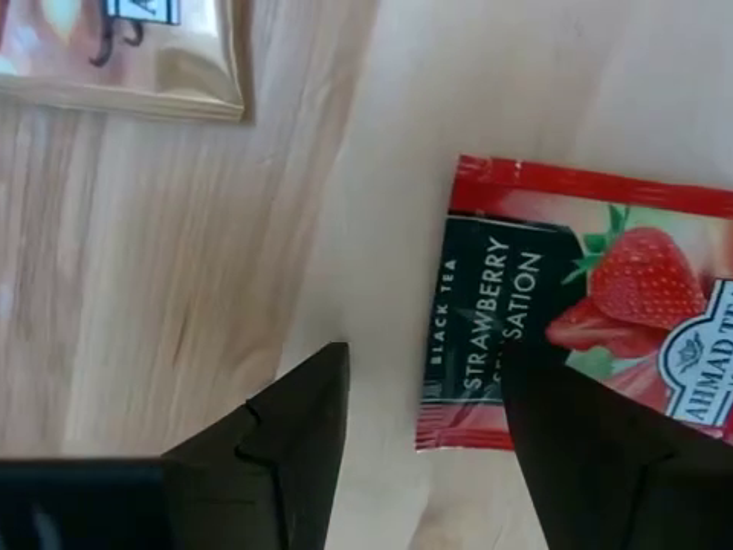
Prompt: So how far away from us is the cream sachet near (92, 54) in this picture, in centimeters? Leave out the unit.
Response: 8.5

Prompt: So how far away from us is the red strawberry tea sachet near (640, 344) in this picture, in centimeters? Leave out the unit.
Response: 10.2

Prompt: So how far away from us is the point at (704, 271) in this picture, in centimeters? Leave out the unit.
Response: 9.7

Prompt: So how far away from us is the point at (90, 147) in this picture, in centimeters? Leave out the unit.
Response: 9.2

Prompt: So how far away from us is the point at (619, 448) in this picture, in centimeters? Leave out the unit.
Response: 6.1

Prompt: So how far away from us is the point at (608, 462) in this picture, in centimeters? Leave out the unit.
Response: 6.3

